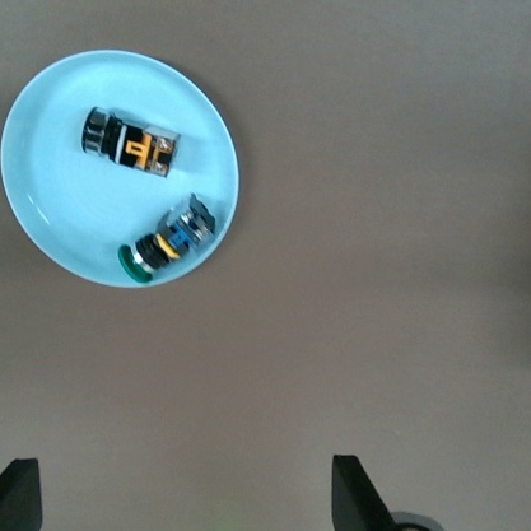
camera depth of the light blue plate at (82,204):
41 centimeters
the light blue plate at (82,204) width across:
19 centimeters
